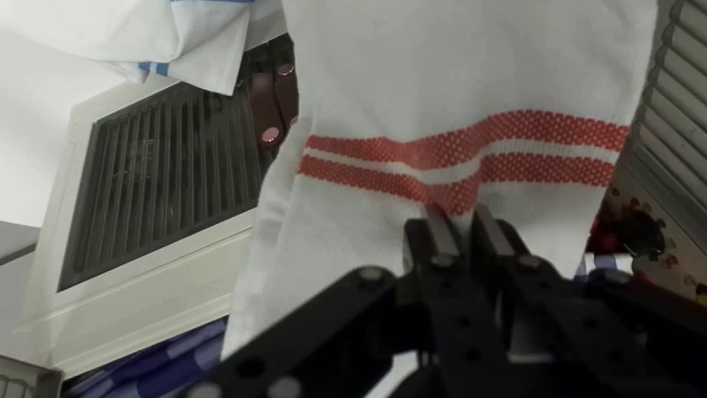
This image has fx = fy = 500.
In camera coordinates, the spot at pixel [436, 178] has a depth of 164 mm.
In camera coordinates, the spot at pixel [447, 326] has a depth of 97 mm.
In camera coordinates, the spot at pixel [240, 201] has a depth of 367 mm.
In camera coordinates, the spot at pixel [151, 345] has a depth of 335 mm.
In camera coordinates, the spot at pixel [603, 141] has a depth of 164 mm.
